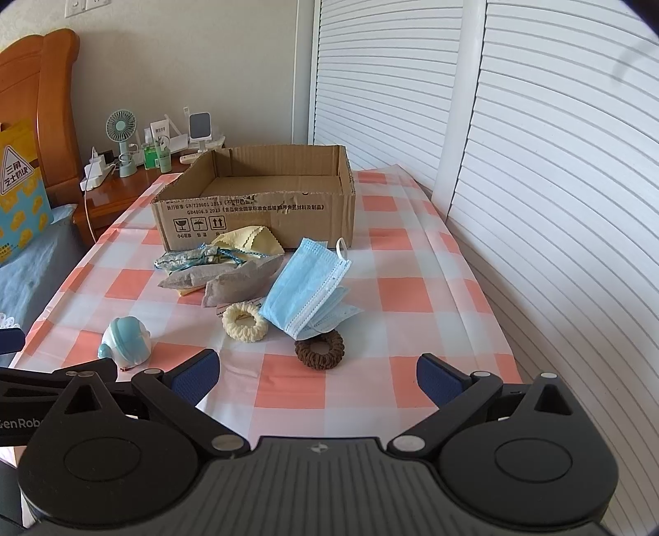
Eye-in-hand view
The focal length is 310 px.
(1) how wide the brown hair scrunchie seen at 321,361 is? Answer in centimetres. Just the number.
Solution: 4.0
(2) How far into the scene is the grey pouch seen at 237,285, counting from the camera? Answer in centimetres. Just the number.
Solution: 28.6
(3) Between the cardboard box seen at 248,177 and the brown hair scrunchie seen at 321,361, what's closest to the camera?
Solution: brown hair scrunchie
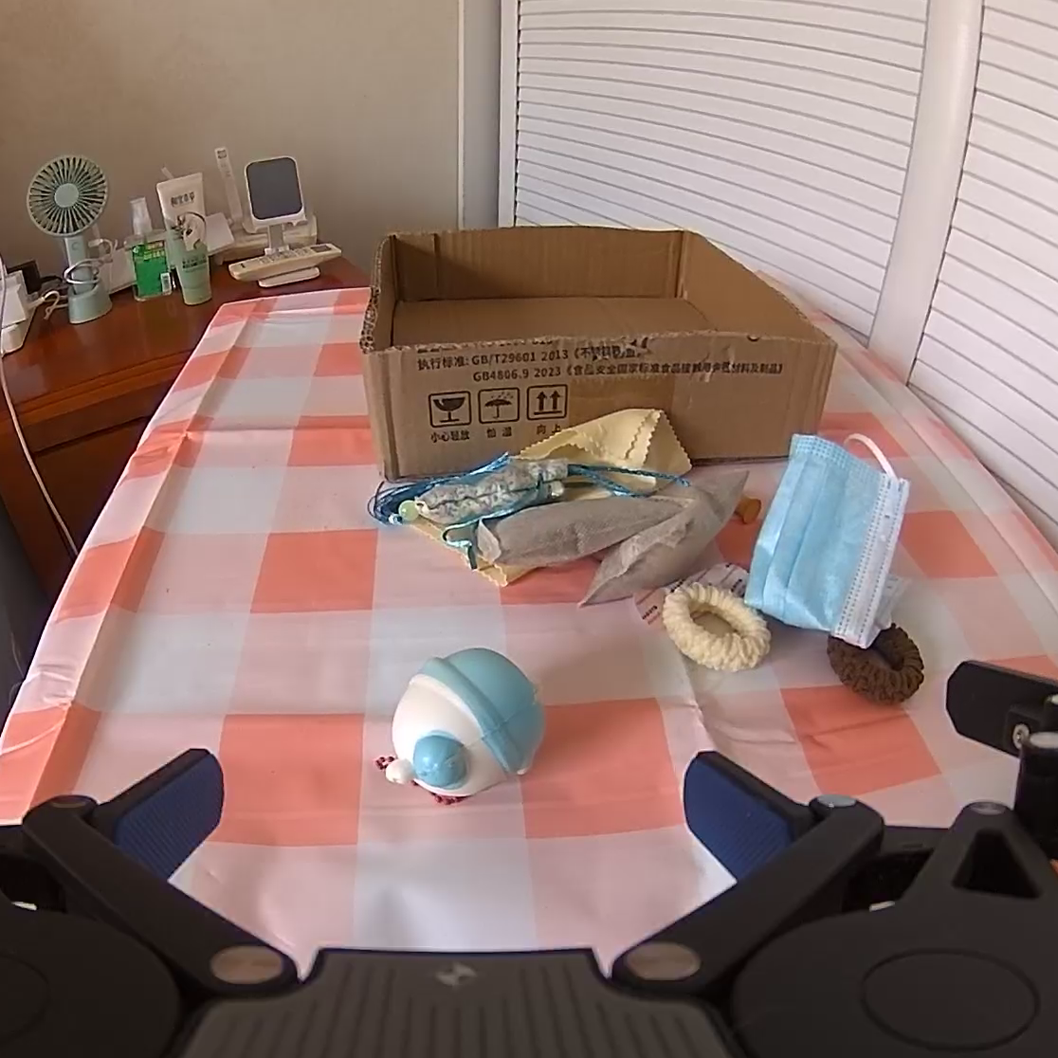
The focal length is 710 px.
(4) how wide the round blue-and-white plush toy seen at 470,720 is? Answer in centimetres. Just the number.
Solution: 4.6
(5) How far into the scene is the small fan seen at 70,190, counting from the camera? Answer in centimetres. Just the number.
Solution: 64.7
(6) Between the round blue-and-white plush toy seen at 470,720 and the cream scrunchie seen at 738,647, what's closest to the camera?
Solution: round blue-and-white plush toy
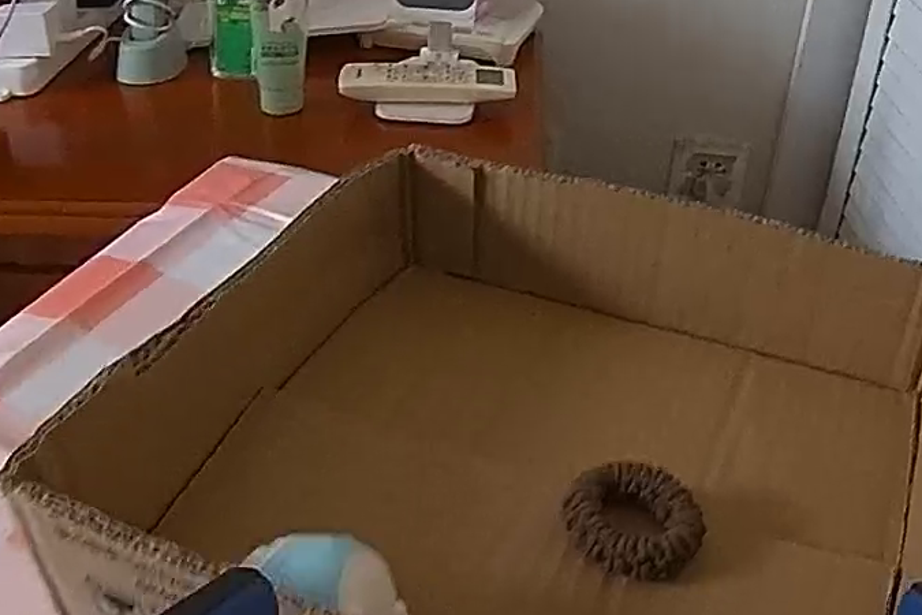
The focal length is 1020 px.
(7) How far into the scene is the wooden nightstand seen at 59,168, counting from the camera? Answer in centimetres. Just the number.
Solution: 65.3
(8) Between the box seen at 461,335 and the brown hair scrunchie seen at 627,551, what's closest to the camera?
Solution: brown hair scrunchie
